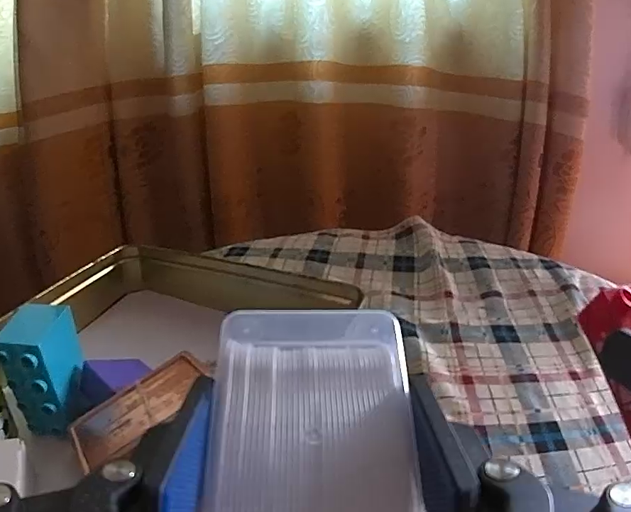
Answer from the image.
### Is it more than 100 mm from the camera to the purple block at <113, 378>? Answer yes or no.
yes

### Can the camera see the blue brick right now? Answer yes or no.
yes

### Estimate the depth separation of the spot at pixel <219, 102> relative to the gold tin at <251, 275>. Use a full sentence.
Subtracting the depth of the gold tin at <251, 275> from that of the spot at pixel <219, 102> gives 331 mm.

